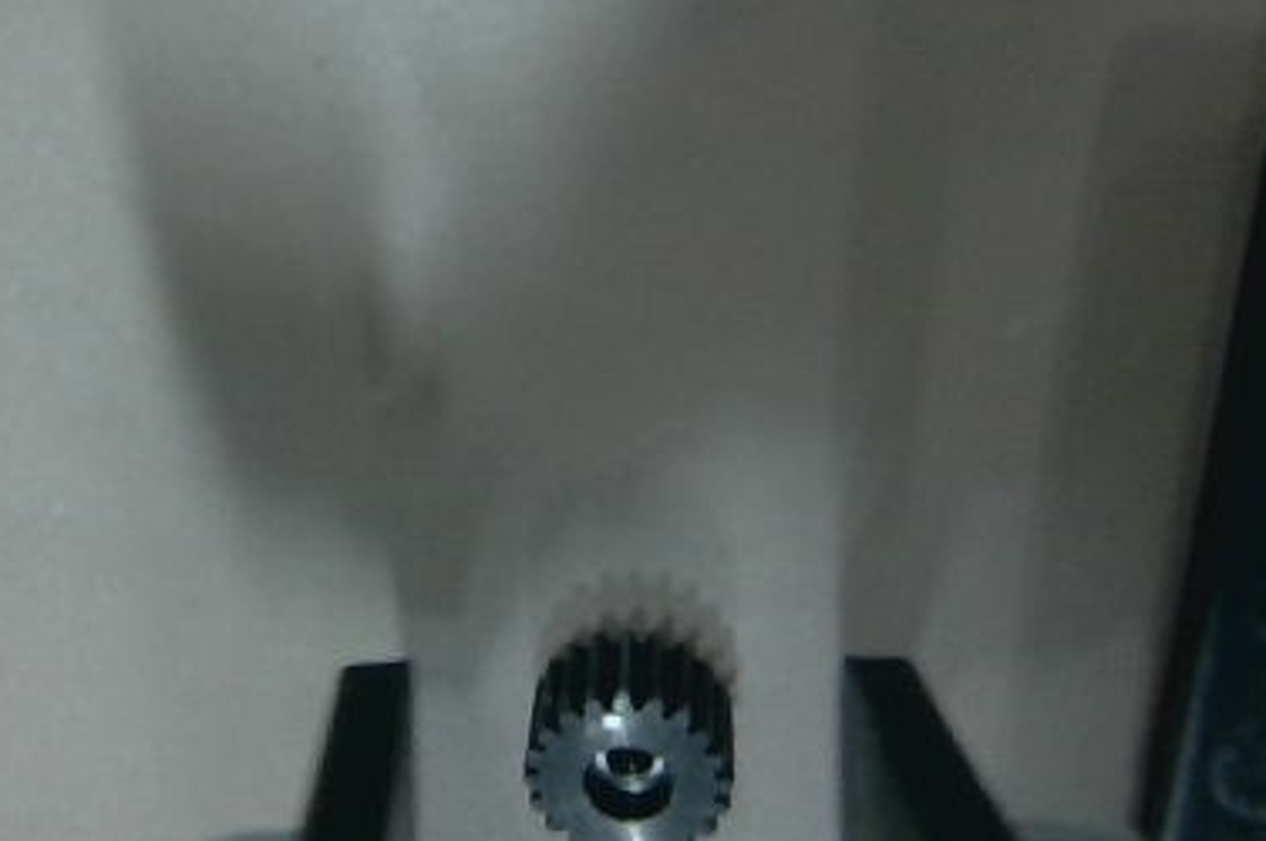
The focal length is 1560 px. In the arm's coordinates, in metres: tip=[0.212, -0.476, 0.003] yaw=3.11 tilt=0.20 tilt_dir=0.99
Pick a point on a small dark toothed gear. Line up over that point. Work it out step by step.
Small dark toothed gear: at (634, 714)
Spot straight below the gripper: (625, 747)
Error right in the picture: about 0.001 m
Error up in the picture: about 0.004 m
Picture right, in the arm's axes = (cos(yaw), sin(yaw)) = (cos(3.11), sin(3.11)) = (-1.000, 0.032)
Picture up, in the arm's axes = (-sin(yaw), cos(yaw)) = (-0.032, -1.000)
Move = error right * picture right + error up * picture up = 0.001 * (-1.000, 0.032) + 0.004 * (-0.032, -1.000) = (-0.001, -0.004) m
New position = tip + move = (0.212, -0.476) + (-0.001, -0.004) = (0.211, -0.480) m
Distance to move = sqrt((-0.001)^2 + (-0.004)^2) = 0.004 m
Already lined up (within 0.02 m)? 0.004 < 0.02, so yes
